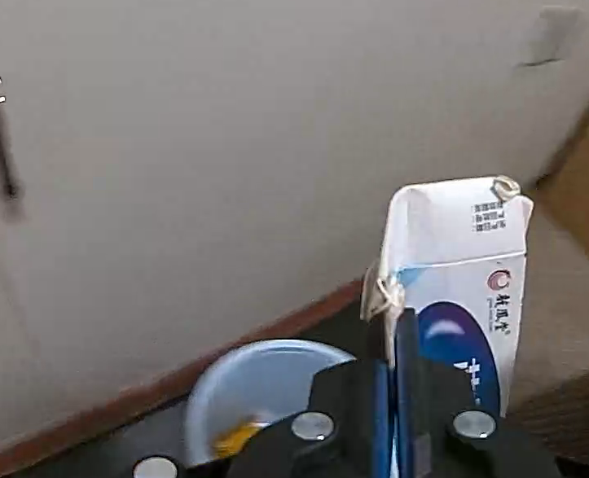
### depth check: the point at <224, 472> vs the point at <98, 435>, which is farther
point at <98, 435>

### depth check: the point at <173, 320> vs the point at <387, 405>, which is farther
point at <173, 320>

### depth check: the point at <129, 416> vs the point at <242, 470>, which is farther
point at <129, 416>

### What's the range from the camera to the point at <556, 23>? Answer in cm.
62.7

